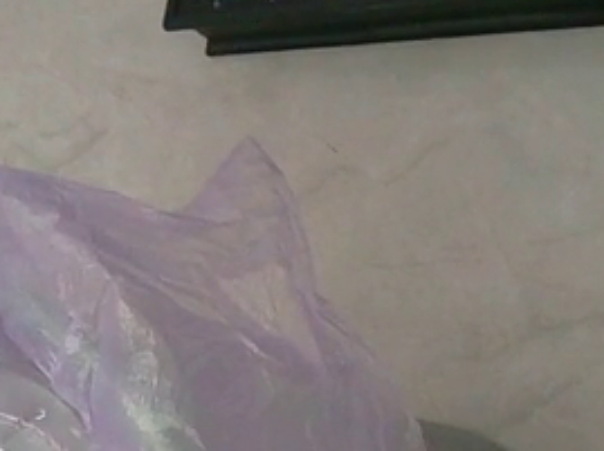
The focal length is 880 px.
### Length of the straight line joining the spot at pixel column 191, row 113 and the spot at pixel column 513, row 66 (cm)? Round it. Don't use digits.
twenty-one centimetres

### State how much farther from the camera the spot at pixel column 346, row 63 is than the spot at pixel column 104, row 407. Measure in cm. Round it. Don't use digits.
thirty-eight centimetres

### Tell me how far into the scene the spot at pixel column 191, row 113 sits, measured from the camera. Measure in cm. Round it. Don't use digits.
fifty-seven centimetres

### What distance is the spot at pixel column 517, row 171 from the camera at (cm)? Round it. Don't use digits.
forty-three centimetres

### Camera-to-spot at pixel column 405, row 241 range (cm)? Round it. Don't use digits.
forty-six centimetres

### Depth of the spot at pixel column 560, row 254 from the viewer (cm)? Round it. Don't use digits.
forty-one centimetres

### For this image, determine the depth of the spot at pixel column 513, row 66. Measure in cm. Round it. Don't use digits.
forty-five centimetres

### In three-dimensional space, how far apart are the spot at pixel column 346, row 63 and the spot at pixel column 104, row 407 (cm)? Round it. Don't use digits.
forty centimetres

